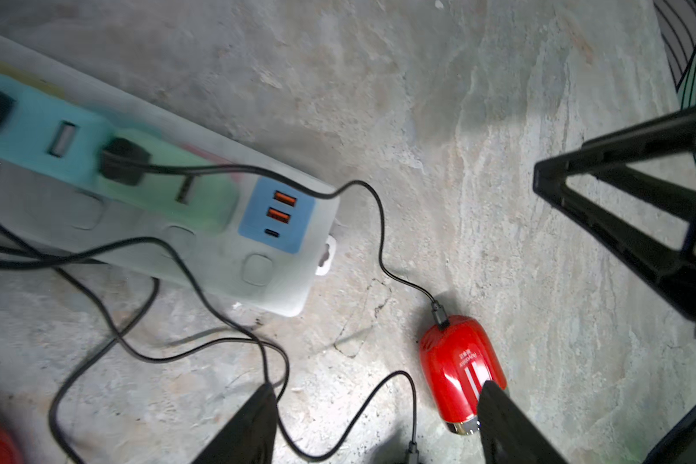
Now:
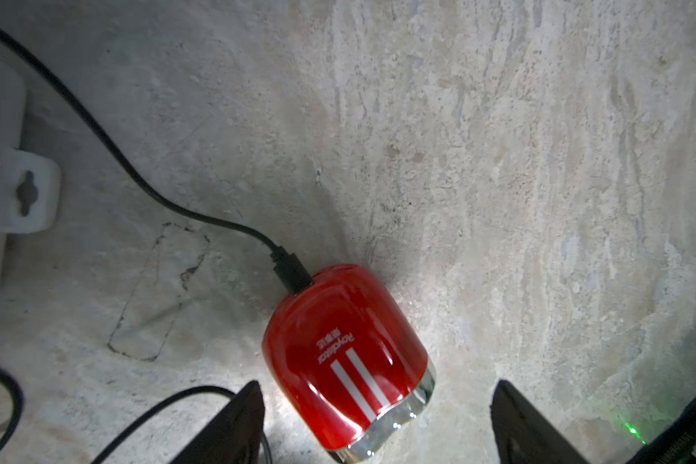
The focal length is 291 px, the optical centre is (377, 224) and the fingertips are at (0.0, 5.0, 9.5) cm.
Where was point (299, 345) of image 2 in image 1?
[448, 356]
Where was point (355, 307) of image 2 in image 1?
[476, 338]
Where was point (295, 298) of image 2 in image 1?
[444, 330]
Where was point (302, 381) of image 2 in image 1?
[445, 378]
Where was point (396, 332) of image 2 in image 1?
[493, 359]
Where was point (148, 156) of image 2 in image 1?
[372, 242]
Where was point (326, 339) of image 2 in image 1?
[463, 354]
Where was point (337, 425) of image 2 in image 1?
[461, 407]
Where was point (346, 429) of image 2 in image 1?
[465, 411]
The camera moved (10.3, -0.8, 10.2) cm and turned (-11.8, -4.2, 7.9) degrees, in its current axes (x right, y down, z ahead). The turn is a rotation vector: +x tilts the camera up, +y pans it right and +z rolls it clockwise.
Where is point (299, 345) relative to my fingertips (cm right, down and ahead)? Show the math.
Same point in image 1: (448, 356)
Lens distortion: small
With the camera's turn undone = (448, 356) rotated by (11.8, 4.2, -7.9) degrees = (479, 280)
Parallax in x = 479 - 299 = 180 px
Pixels from centre = 479 - 377 = 102 px
Depth = (focal length · move right - pixels from centre · move ahead) / parallax = (291 · 10.3 - 102 · 10.2) / 180 = (2997.3 - 1040.4) / 180 = 1956.9 / 180 = 10.9 cm
Right of the camera ≈ -2.9 cm
Down from the camera ≈ 4.2 cm
Offset = (right, down, depth) - fingertips = (-2.9, 4.2, 10.9) - (0.0, 5.0, 9.5) = (-2.9, -0.8, 1.4) cm
Is that point where the fingertips would close? no
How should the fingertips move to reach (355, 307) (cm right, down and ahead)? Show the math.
Same point in image 1: (476, 338)
Lens distortion: small
With the camera's turn undone = (476, 338) rotated by (11.8, 4.2, -7.9) degrees = (505, 260)
Parallax in x = 505 - 355 = 150 px
Pixels from centre = 505 - 377 = 128 px
Depth = (focal length · move right - pixels from centre · move ahead) / parallax = (291 · 10.3 - 128 · 10.2) / 150 = (2997.3 - 1305.6) / 150 = 1691.7 / 150 = 11.3 cm
Right of the camera ≈ -0.9 cm
Down from the camera ≈ 3.0 cm
Offset = (right, down, depth) - fingertips = (-0.9, 3.0, 11.3) - (0.0, 5.0, 9.5) = (-0.9, -2.0, 1.8) cm
Is that point where the fingertips would close? no
